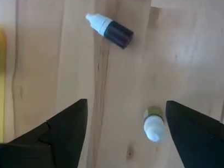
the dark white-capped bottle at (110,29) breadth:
1.8 centimetres
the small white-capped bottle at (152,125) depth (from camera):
15.1 centimetres
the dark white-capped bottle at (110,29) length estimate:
5.0 centimetres
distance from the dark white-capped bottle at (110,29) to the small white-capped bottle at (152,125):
9.3 centimetres
